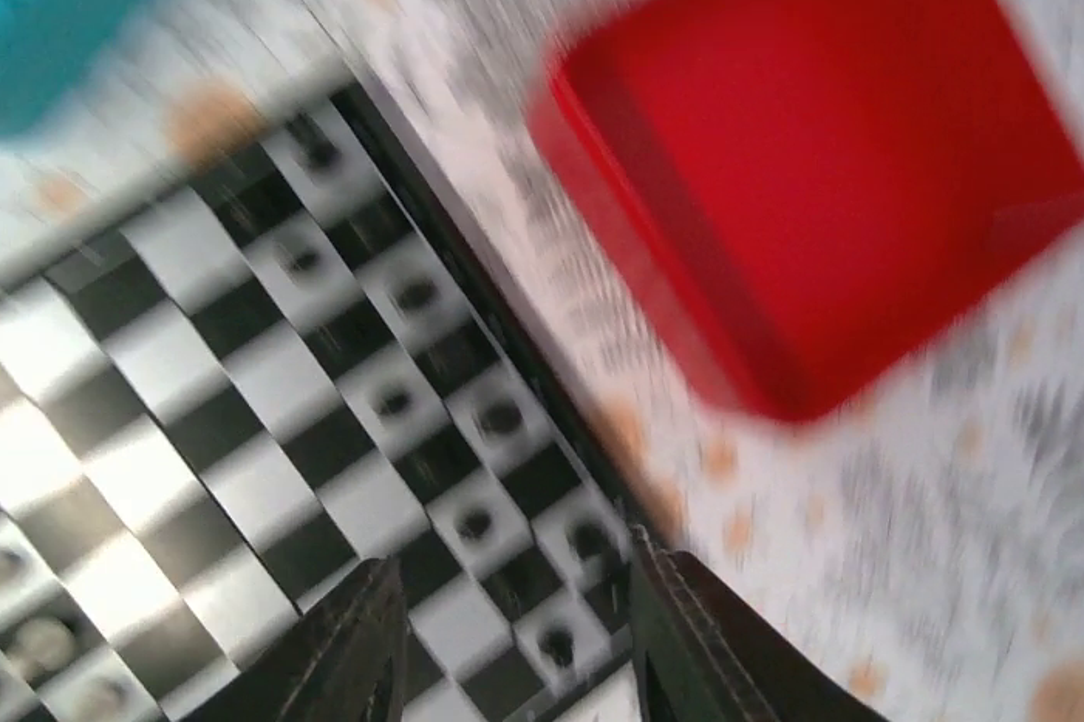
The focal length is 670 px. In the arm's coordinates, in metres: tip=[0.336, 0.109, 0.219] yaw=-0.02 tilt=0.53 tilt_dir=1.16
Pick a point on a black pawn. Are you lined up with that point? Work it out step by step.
Black pawn: pixel (557, 640)
Going straight down, the gripper lands at: (440, 455)
Offset right in the picture ≈ 0.052 m
Offset up in the picture ≈ -0.083 m
Picture right, in the arm's axes = (cos(yaw), sin(yaw)) = (cos(-0.02), sin(-0.02)) = (1.000, -0.020)
Picture up, in the arm's axes = (-sin(yaw), cos(yaw)) = (0.020, 1.000)
Move = offset right · picture right + offset up · picture up = 0.052 · (1.000, -0.020) + (-0.083) · (0.020, 1.000) = (0.050, -0.084) m
Target = tip + move = (0.336, 0.109) + (0.050, -0.084) = (0.386, 0.025) m
Length of the move = √(0.050² + (-0.084)²) = 0.098 m
Lined up (within 0.02 m)? 0.098 ≥ 0.02, so no
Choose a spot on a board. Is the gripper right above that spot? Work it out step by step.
Board: pixel (248, 405)
Going straight down, the gripper lands at: (440, 455)
Offset right in the picture ≈ -0.078 m
Offset up in the picture ≈ 0.022 m
Picture right, in the arm's axes = (cos(yaw), sin(yaw)) = (cos(-0.02), sin(-0.02)) = (1.000, -0.020)
Picture up, in the arm's axes = (-sin(yaw), cos(yaw)) = (0.020, 1.000)
Move = offset right · picture right + offset up · picture up = -0.078 · (1.000, -0.020) + 0.022 · (0.020, 1.000) = (-0.078, 0.024) m
Target = tip + move = (0.336, 0.109) + (-0.078, 0.024) = (0.258, 0.133) m
Length of the move = √((-0.078)² + 0.024²) = 0.082 m
Lined up (within 0.02 m)? 0.082 ≥ 0.02, so no
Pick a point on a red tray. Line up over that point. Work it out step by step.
Red tray: pixel (803, 143)
Going straight down, the gripper lands at: (440, 455)
Offset right in the picture ≈ 0.181 m
Offset up in the picture ≈ 0.150 m
Picture right, in the arm's axes = (cos(yaw), sin(yaw)) = (cos(-0.02), sin(-0.02)) = (1.000, -0.020)
Picture up, in the arm's axes = (-sin(yaw), cos(yaw)) = (0.020, 1.000)
Move = offset right · picture right + offset up · picture up = 0.181 · (1.000, -0.020) + 0.150 · (0.020, 1.000) = (0.184, 0.146) m
Target = tip + move = (0.336, 0.109) + (0.184, 0.146) = (0.520, 0.255) m
Length of the move = √(0.184² + 0.146²) = 0.235 m
Lined up to begin with (within 0.02 m)? 0.235 ≥ 0.02, so no
